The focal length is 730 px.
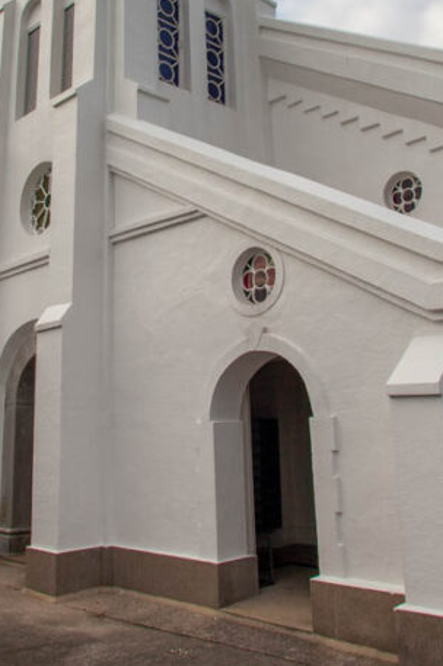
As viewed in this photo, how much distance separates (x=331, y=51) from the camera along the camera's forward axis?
12.9 metres

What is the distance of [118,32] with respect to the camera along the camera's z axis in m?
11.9

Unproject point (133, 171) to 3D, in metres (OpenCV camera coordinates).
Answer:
(-1.32, -2.43, 10.71)

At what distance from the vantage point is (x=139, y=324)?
10.4 metres

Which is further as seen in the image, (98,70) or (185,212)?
(98,70)

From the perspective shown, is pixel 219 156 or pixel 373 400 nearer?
pixel 373 400

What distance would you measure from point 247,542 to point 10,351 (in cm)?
569

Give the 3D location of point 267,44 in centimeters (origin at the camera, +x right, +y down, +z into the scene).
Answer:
(95, -582, 1412)

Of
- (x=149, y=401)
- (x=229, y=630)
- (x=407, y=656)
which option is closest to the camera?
(x=407, y=656)

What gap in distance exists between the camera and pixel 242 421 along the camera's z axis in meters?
9.81

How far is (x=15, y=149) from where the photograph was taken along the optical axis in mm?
13630

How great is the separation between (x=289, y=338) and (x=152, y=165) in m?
3.67

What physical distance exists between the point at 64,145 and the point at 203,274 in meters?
3.60

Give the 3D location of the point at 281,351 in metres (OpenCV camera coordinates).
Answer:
(0.66, 0.16, 8.34)

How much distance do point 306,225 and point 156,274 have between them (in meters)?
2.82

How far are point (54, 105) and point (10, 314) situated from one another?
379 cm

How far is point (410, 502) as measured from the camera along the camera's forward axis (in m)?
6.55

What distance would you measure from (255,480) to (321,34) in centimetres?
804

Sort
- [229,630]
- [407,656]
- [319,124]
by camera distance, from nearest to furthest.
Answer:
[407,656] < [229,630] < [319,124]

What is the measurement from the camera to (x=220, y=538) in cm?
930

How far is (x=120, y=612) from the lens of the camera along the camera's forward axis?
9321 millimetres

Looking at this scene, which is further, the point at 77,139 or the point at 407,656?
the point at 77,139

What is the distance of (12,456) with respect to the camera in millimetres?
12988
